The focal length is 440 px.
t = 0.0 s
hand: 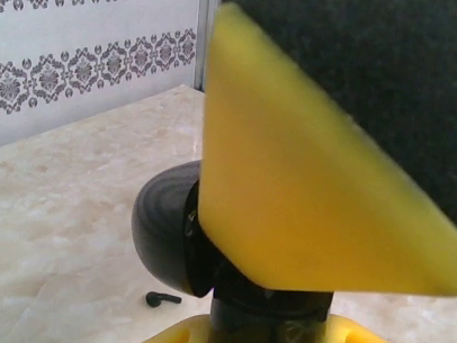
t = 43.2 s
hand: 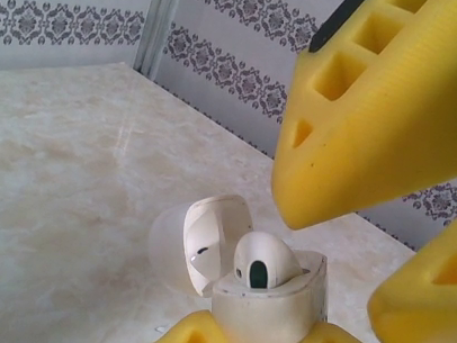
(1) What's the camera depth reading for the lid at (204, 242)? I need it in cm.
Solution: 10
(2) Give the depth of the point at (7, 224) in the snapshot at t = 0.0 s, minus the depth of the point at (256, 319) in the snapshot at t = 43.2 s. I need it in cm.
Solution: 41
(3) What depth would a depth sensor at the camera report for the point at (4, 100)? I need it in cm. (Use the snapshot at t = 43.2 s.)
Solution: 64
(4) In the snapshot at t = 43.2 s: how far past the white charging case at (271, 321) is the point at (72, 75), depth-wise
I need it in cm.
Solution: 71
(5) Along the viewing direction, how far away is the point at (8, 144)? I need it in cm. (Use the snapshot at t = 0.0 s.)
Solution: 65
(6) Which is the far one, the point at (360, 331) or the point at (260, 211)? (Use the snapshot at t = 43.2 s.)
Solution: point at (260, 211)
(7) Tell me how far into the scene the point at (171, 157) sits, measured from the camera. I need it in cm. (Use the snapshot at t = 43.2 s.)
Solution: 67
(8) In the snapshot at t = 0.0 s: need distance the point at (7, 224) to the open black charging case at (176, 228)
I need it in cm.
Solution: 48
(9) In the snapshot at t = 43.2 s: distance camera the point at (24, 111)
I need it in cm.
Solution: 63
